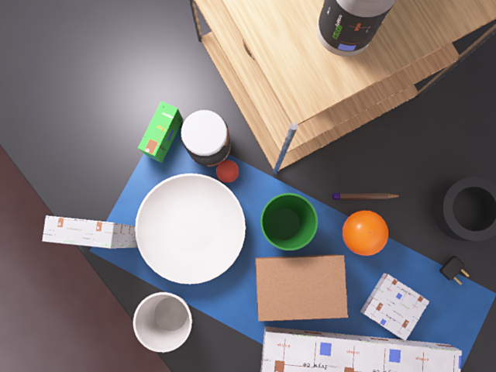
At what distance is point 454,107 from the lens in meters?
0.938

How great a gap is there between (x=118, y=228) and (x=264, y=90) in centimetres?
29.4

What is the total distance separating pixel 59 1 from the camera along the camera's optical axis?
0.958m

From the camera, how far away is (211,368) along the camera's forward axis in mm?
886

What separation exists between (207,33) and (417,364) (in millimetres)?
681

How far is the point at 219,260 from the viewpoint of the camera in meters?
0.883

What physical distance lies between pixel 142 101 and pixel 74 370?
2.101ft

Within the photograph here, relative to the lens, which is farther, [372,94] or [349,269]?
[349,269]

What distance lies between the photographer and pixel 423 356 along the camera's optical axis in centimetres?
83.6

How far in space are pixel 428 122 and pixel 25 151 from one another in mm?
731

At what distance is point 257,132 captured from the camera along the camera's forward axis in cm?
92.1

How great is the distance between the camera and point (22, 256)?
1348 millimetres

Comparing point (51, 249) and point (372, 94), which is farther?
point (51, 249)

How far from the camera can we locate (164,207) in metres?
0.903

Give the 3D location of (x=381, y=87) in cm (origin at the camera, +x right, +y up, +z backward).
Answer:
(19.4, 14.3, -74.5)

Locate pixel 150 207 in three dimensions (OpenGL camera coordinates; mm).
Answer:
(-167, -37, -886)

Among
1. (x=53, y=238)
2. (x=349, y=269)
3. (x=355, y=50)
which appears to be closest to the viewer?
(x=355, y=50)
